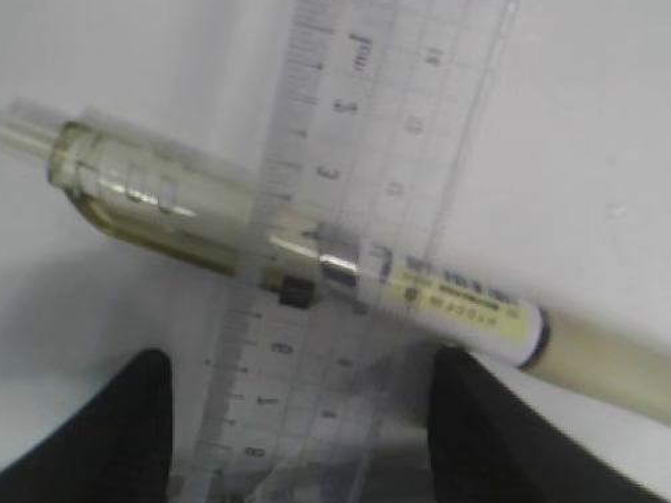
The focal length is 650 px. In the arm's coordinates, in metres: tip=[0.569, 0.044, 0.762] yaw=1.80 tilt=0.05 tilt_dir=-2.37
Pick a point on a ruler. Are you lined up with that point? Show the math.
Ruler: at (403, 12)
Going straight down, the gripper lands at: (301, 396)
Error right in the picture ≈ 0.014 m
Error up in the picture ≈ 0.066 m
Picture right, in the arm's axes = (cos(yaw), sin(yaw)) = (cos(1.80), sin(1.80)) = (-0.227, 0.974)
Picture up, in the arm's axes = (-sin(yaw), cos(yaw)) = (-0.974, -0.227)
Move = error right * picture right + error up * picture up = 0.014 * (-0.227, 0.974) + 0.066 * (-0.974, -0.227) = (-0.067, -0.001) m
Target = tip + move = (0.569, 0.044) + (-0.067, -0.001) = (0.502, 0.043) m
Length of the move = sqrt((-0.067)^2 + (-0.001)^2) = 0.067 m
Lined up (within 0.02 m)? 0.067 >= 0.02, so no
